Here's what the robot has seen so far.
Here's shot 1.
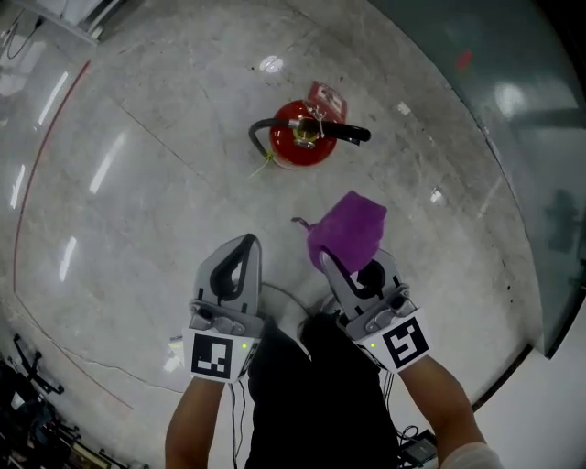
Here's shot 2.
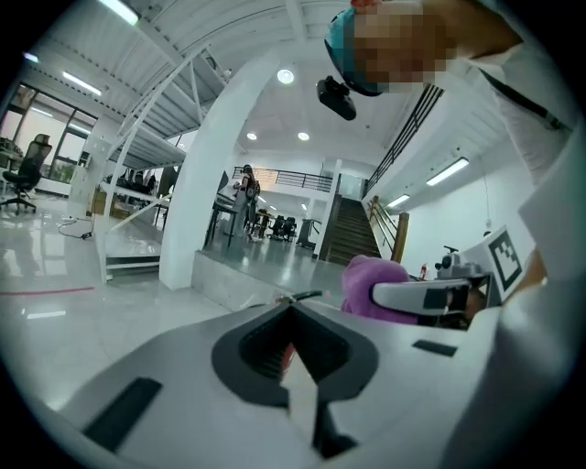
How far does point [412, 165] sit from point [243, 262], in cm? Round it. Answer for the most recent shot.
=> 364 cm
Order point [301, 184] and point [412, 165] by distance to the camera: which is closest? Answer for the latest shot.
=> point [412, 165]
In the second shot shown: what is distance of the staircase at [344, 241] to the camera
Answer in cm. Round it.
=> 304 cm
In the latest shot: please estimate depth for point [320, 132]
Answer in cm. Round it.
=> 541 cm
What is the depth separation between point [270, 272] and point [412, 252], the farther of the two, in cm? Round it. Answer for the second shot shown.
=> 219 cm
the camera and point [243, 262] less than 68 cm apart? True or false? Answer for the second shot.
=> false
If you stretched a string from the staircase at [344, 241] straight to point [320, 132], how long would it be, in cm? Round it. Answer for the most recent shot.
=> 537 cm
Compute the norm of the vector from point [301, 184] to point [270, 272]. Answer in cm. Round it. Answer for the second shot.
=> 623 cm
